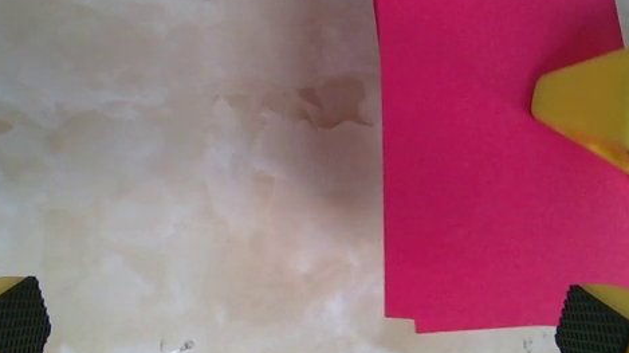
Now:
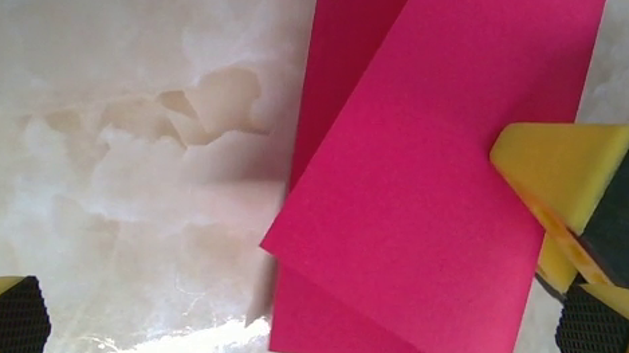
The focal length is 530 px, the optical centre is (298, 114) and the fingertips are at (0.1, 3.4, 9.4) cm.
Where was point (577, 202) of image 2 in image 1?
[628, 126]
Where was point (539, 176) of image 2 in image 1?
[584, 111]
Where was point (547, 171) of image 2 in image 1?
[590, 106]
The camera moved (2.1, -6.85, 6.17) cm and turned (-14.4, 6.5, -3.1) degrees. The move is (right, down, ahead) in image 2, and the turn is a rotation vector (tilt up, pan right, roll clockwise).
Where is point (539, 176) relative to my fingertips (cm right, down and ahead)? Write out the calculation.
Same point in image 1: (584, 111)
Lens distortion: small
Corrected for the turn = (584, 111) rotated by (14.4, -6.5, 3.1) degrees = (521, -8)
Shift in y = -8 - 176 = -184 px
Pixels from centre = -8 - 114 = -122 px
Depth = (focal length * move down - pixels from centre * move ahead) / shift = (530 * (-6.85) - (-122) * 6.17) / (-184) = (-3630.5 - (-752.74)) / (-184) = -2877.76 / (-184) = 15.6 cm
Right of the camera = (x - centre x) * depth / focal length = (539 - 298) * 15.6 / 530 = 7.1 cm
Down from the camera = (y - centre y) * depth / focal length = (176 - 114) * 15.6 / 530 = 1.8 cm
From the fingertips = (right, down, depth) - fingertips = (7.1, 1.8, 15.6) - (0.1, 3.4, 9.4) = (7.0, -1.6, 6.2) cm
Between the fingers? no
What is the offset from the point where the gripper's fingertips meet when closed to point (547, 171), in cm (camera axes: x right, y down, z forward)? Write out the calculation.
Same point in image 1: (590, 106)
Lens distortion: small
Corrected for the turn = (590, 106) rotated by (14.4, -6.5, 3.1) degrees = (527, -12)
Shift in y = -12 - 171 = -183 px
Pixels from centre = -12 - 114 = -126 px
Depth = (focal length * move down - pixels from centre * move ahead) / shift = (530 * (-6.85) - (-126) * 6.17) / (-183) = (-3630.5 - (-777.42)) / (-183) = -2853.08 / (-183) = 15.6 cm
Right of the camera = (x - centre x) * depth / focal length = (547 - 298) * 15.6 / 530 = 7.3 cm
Down from the camera = (y - centre y) * depth / focal length = (171 - 114) * 15.6 / 530 = 1.7 cm
From the fingertips = (right, down, depth) - fingertips = (7.3, 1.7, 15.6) - (0.1, 3.4, 9.4) = (7.2, -1.7, 6.2) cm
Between the fingers? no
